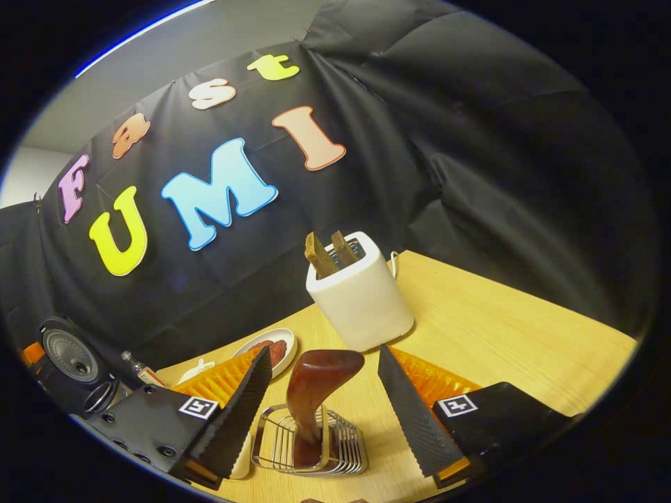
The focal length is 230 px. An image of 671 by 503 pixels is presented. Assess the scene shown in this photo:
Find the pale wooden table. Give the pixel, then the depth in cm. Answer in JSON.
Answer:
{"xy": [504, 328], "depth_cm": 23.7}

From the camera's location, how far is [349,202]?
2.477ft

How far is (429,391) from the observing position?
80mm

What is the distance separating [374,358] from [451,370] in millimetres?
133

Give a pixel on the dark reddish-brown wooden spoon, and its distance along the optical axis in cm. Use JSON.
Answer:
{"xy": [314, 391], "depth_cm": 10.5}

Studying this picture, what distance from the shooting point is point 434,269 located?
50.9 cm

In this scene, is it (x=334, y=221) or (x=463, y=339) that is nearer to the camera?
(x=463, y=339)

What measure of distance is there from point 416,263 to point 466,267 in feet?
0.83

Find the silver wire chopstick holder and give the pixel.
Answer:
(310, 450)

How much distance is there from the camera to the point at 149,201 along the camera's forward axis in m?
0.58

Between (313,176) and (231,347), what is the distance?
695 mm

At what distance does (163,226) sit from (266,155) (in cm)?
45.1

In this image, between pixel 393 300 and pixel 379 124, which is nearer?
pixel 393 300

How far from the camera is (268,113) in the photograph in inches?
26.08

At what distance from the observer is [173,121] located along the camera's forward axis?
1.867 ft

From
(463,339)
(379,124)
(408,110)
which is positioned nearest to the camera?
(463,339)

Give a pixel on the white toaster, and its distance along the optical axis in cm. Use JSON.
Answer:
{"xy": [358, 297], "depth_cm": 30.5}

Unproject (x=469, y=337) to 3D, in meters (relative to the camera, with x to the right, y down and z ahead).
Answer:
(0.198, 0.142, 0.264)

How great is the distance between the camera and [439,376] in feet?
0.30

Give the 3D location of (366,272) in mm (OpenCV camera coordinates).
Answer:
(42, 31, 299)

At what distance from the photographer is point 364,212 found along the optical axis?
77.2 centimetres
